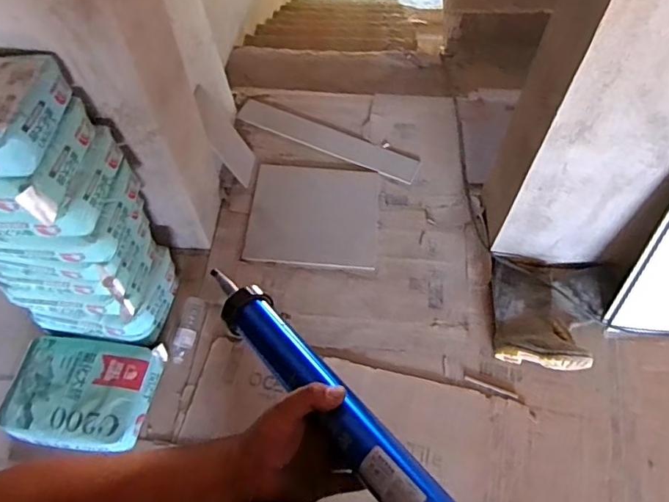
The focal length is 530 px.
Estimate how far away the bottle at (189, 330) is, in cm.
171.4
